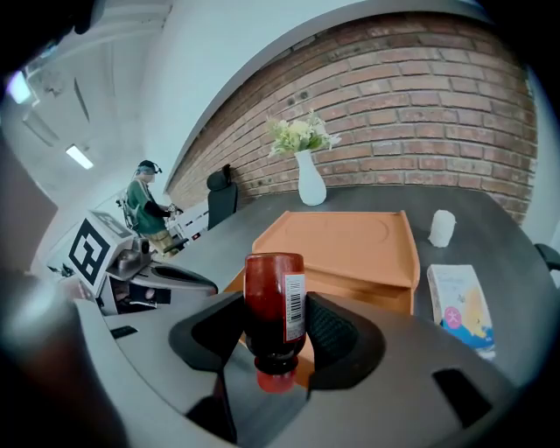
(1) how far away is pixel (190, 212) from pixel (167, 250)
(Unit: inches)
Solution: approx. 15.8 inches
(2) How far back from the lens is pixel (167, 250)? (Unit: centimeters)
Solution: approx. 92.3 centimeters
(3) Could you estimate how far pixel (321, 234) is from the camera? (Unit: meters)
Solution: approx. 0.212 meters
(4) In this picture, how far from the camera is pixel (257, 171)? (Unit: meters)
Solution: approx. 0.813 meters
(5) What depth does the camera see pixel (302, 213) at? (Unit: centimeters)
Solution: approx. 29.5 centimeters
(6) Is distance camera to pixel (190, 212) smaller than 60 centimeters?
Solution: no
